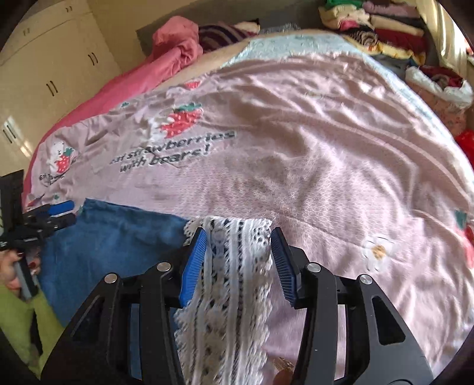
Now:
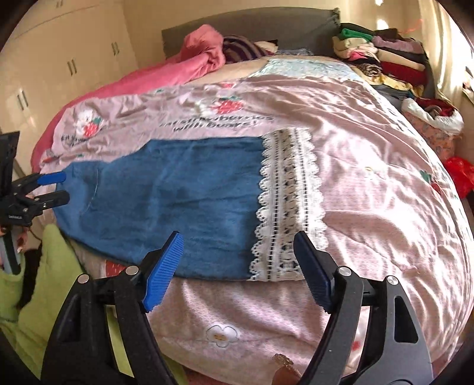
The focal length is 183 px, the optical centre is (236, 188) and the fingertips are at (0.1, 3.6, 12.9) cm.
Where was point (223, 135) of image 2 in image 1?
[164, 178]
